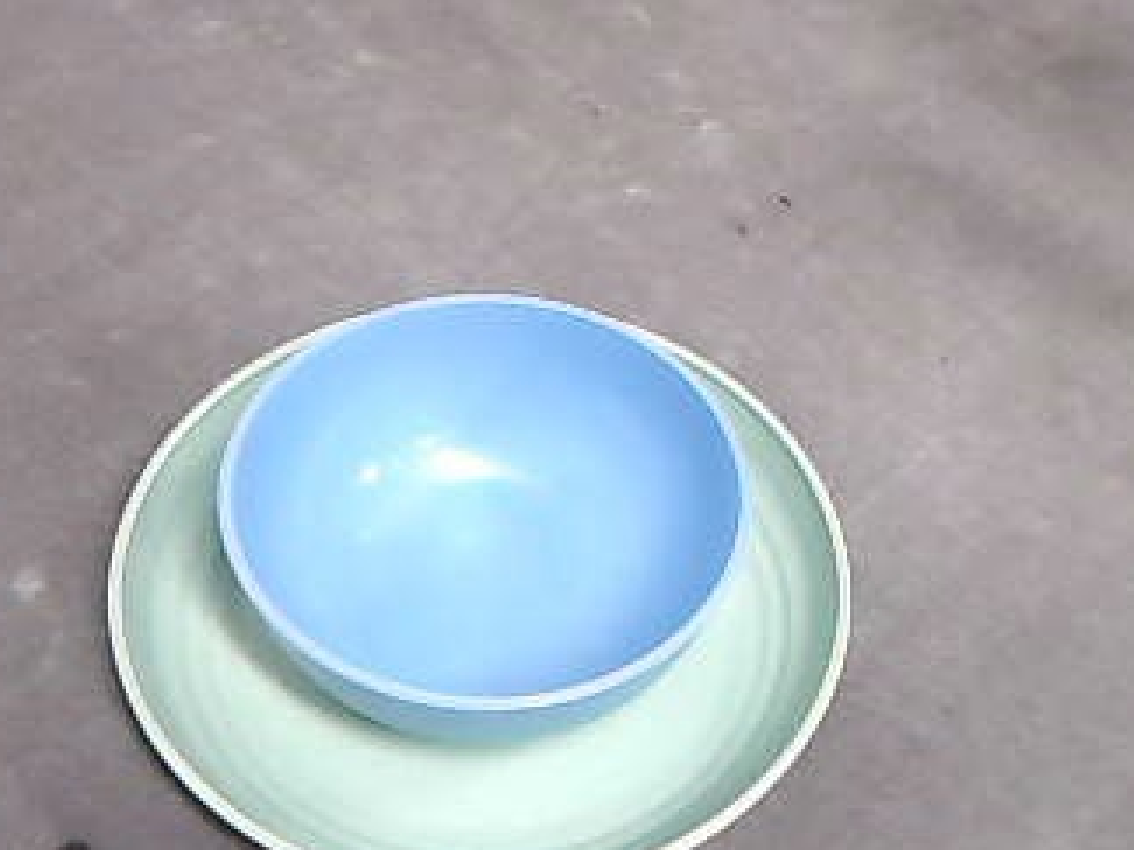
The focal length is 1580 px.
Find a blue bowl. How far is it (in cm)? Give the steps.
Position in the image: (481, 494)
Edges: (222, 515), (743, 515)
Apparent size = 743 - 222 = 521 px
Real size ≈ 14.1 cm
Distance = focal length × real size / apparent size = 1580 × 14.1 / 521 = 42.8 cm
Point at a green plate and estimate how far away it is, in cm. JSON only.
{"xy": [582, 809], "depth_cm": 42.1}
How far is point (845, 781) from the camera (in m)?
0.437
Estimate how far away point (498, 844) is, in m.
0.412
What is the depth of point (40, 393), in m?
0.485
